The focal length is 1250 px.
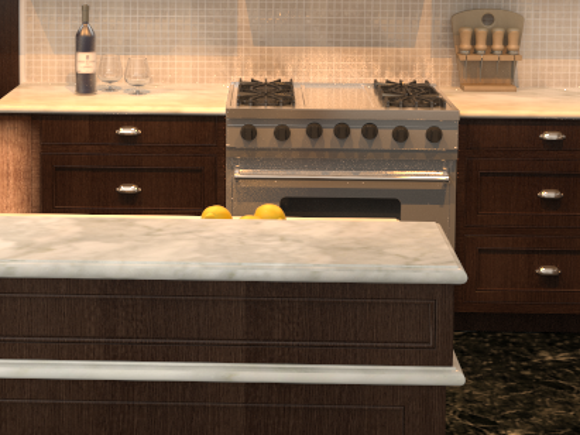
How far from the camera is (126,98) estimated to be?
5.09 metres

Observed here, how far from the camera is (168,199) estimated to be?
502 cm

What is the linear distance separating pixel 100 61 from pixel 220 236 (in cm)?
297

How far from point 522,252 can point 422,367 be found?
9.43 ft

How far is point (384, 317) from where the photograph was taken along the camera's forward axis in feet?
7.53

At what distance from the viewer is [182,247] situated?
7.67ft

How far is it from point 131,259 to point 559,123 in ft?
9.98

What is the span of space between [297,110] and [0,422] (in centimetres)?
269

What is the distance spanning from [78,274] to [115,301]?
9cm

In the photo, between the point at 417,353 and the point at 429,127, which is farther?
the point at 429,127

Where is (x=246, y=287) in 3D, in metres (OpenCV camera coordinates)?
(-0.08, 0.12, 2.27)

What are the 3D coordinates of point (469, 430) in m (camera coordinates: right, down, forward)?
(0.58, 0.68, 4.31)

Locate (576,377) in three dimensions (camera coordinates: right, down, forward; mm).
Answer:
(1038, 566, 4766)

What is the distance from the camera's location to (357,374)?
2.29m

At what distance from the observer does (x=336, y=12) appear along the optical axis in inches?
214

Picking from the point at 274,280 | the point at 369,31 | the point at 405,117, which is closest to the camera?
the point at 274,280

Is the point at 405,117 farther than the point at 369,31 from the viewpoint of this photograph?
No

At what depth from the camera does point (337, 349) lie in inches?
90.5

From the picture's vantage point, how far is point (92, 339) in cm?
229

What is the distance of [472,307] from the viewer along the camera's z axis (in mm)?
5141

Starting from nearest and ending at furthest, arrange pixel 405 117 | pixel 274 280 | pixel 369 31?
pixel 274 280
pixel 405 117
pixel 369 31

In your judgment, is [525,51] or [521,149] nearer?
[521,149]

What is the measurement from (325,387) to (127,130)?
2761 millimetres
